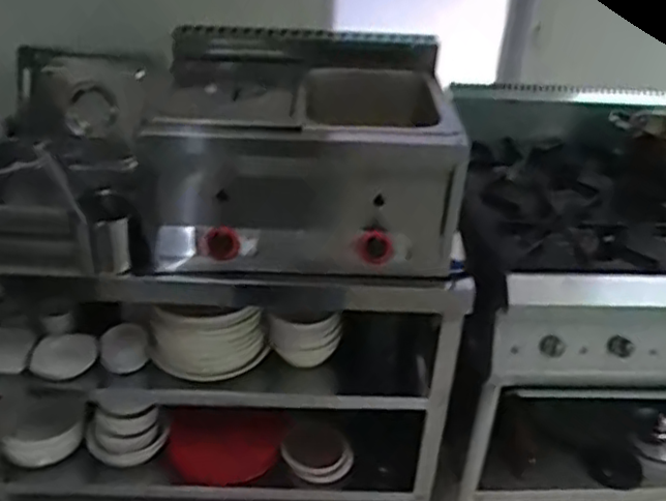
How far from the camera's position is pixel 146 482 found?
1.640 m

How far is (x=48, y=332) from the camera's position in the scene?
1557 mm

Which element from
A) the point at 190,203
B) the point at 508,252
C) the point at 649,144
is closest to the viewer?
the point at 190,203

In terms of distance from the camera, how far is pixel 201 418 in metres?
1.569

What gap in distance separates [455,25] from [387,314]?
0.799 metres

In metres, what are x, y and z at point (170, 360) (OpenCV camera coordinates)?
(-0.346, 0.234, 1.478)

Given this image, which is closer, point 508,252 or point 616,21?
point 508,252

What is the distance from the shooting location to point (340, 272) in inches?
50.65

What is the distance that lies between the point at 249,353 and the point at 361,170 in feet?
1.622

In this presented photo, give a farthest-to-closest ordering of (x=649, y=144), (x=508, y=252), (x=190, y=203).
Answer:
(x=649, y=144) → (x=508, y=252) → (x=190, y=203)

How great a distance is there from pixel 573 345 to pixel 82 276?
2.980 feet

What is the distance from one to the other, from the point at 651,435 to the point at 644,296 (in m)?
0.617

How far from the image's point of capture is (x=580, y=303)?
123.1 cm

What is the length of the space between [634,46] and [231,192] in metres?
1.057

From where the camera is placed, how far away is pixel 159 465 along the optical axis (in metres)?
1.625

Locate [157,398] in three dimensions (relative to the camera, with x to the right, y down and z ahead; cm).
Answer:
(-38.3, 32.2, 152.1)

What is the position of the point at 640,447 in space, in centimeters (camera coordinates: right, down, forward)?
(74.8, 47.9, 169.2)

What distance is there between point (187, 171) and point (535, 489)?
3.424 ft

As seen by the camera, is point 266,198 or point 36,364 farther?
point 36,364

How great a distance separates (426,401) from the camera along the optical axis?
1.485 metres

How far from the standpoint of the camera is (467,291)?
129.9cm

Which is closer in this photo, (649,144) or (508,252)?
(508,252)

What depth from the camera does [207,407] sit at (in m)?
1.538
